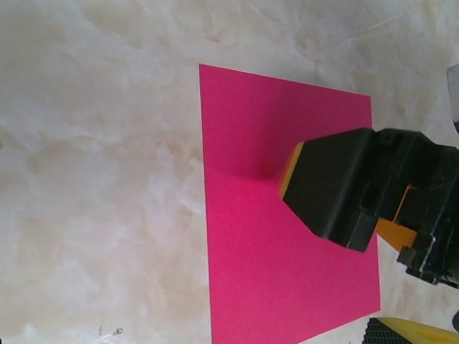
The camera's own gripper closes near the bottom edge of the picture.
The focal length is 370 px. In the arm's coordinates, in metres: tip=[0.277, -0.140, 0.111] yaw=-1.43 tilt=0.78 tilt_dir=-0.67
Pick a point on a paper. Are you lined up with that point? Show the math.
Paper: at (285, 286)
Where the gripper would land, going straight down: (56, 279)
Error right in the picture ≈ 0.160 m
Error up in the picture ≈ -0.019 m
Picture right, in the arm's axes = (cos(yaw), sin(yaw)) = (cos(-1.43), sin(-1.43)) = (0.140, -0.990)
Picture up, in the arm's axes = (-sin(yaw), cos(yaw)) = (0.990, 0.140)
Move = error right × picture right + error up × picture up = 0.160 × (0.140, -0.990) + (-0.019) × (0.990, 0.140) = (0.004, -0.161) m
New position = tip + move = (0.277, -0.140) + (0.004, -0.161) = (0.281, -0.301) m
Distance to move = √(0.004² + (-0.161)²) = 0.161 m
Lined up (within 0.02 m)? 0.161 ≥ 0.02, so no
